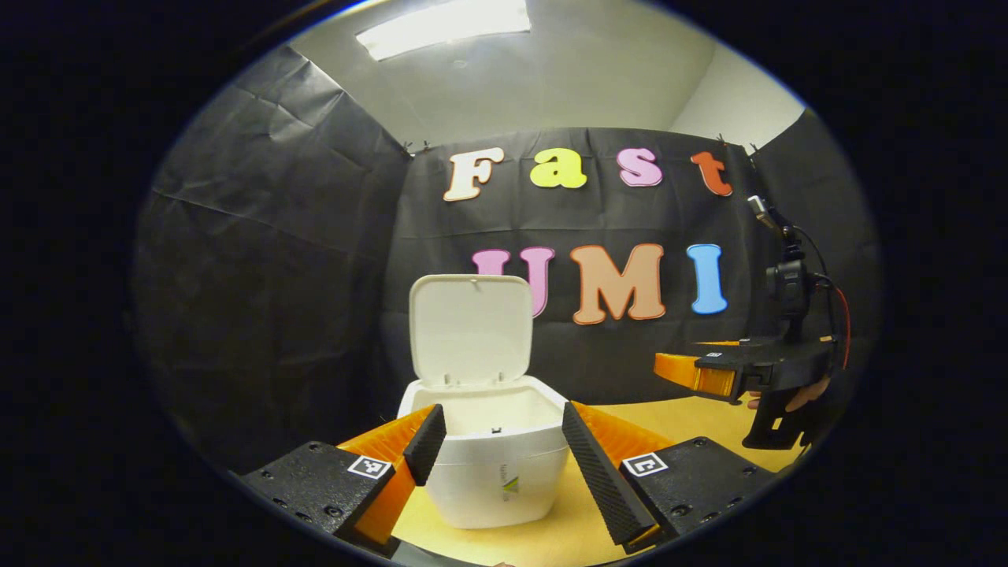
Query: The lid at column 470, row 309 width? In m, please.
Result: approximately 0.200m
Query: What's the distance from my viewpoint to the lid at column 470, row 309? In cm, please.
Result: approximately 39.1cm
